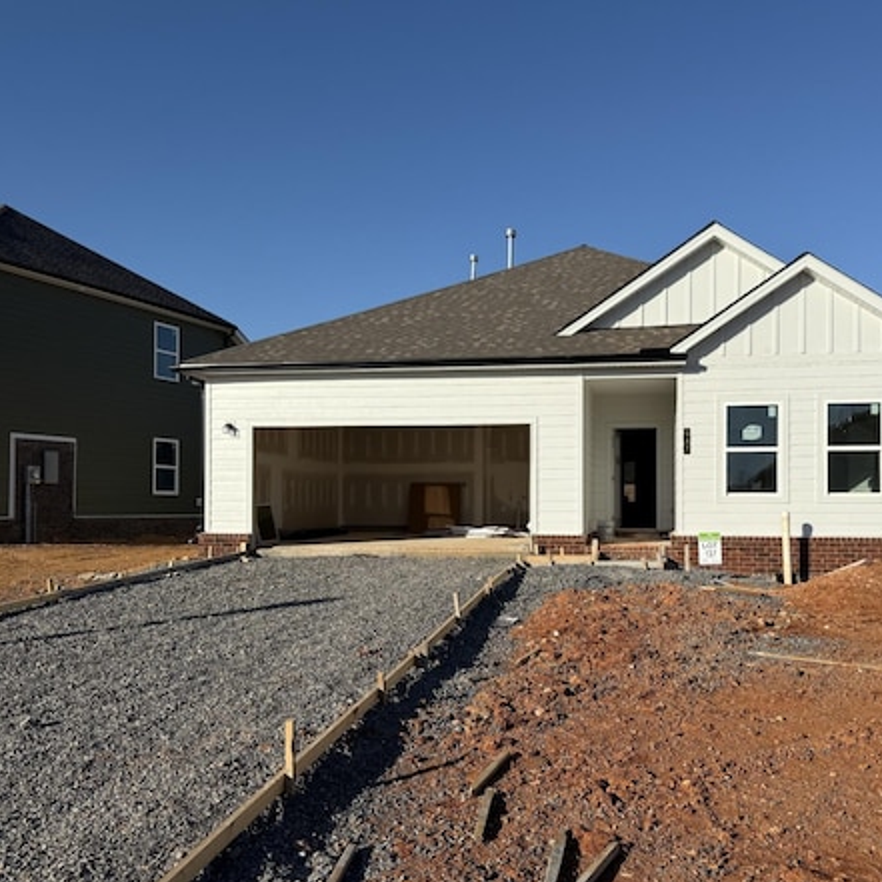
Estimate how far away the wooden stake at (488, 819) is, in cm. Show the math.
Edges: (492, 788), (481, 842)
True span ~ 29.9 cm
Apparent span = sqrt((492 - 481)**2 + (842 - 788)**2) = 55 px
Focal length ~ 800 px
Distance = focal length * true span / apparent span = 800 * 29.9 / 55 = 434.9 cm
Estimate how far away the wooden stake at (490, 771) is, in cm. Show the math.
Edges: (512, 751), (471, 794)
True span ~ 36.0 cm
Apparent span = sqrt((512 - 471)**2 + (794 - 751)**2) = 59 px
Distance = focal length * true span / apparent span = 800 * 36.0 / 59 = 488.1 cm
